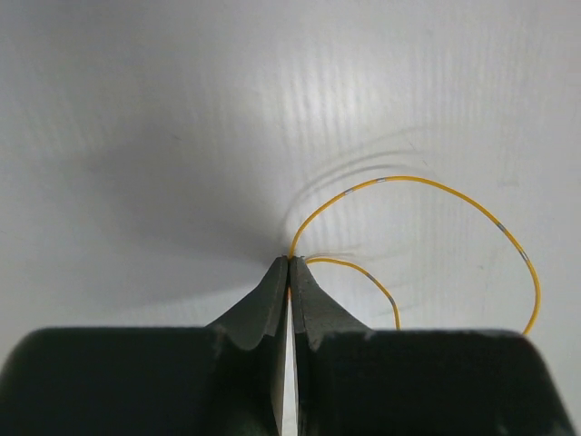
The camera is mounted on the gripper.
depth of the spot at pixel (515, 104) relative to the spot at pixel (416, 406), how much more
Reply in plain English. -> That's about 0.117 m.
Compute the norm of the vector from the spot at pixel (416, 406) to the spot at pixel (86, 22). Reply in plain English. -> I'd say 0.131 m.
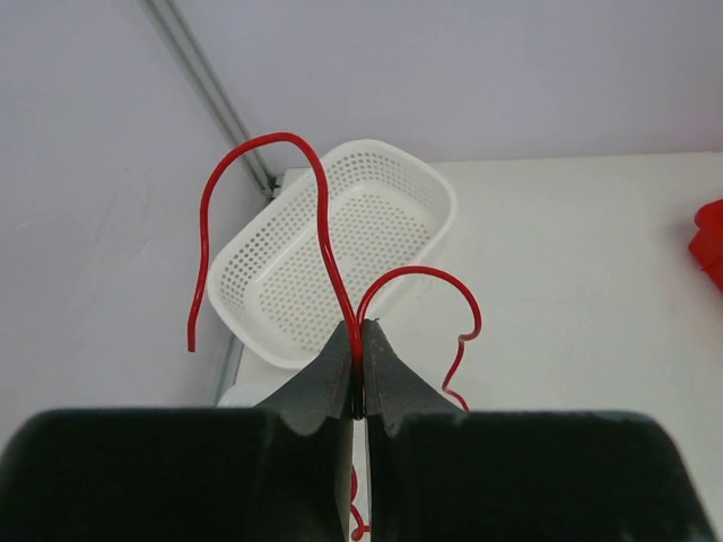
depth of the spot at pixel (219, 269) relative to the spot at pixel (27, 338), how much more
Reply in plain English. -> That's about 0.232 m.
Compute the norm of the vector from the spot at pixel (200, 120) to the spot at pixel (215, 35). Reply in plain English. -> I'd say 0.122 m.
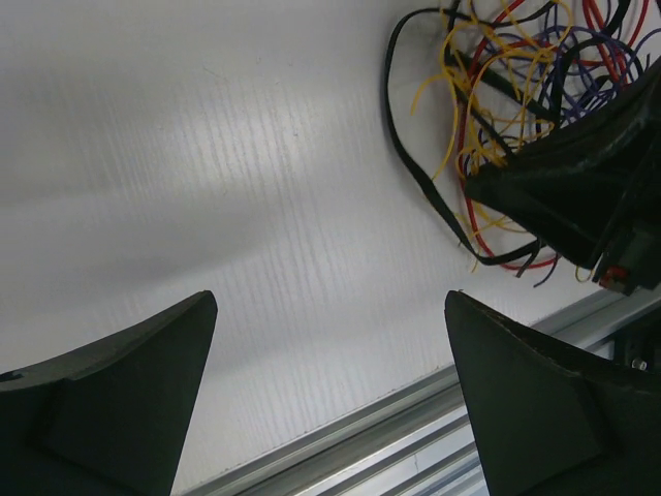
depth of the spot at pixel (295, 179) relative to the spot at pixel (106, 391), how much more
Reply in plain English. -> That's about 0.130 m.
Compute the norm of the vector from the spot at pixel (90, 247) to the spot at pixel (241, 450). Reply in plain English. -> I'd say 0.143 m.
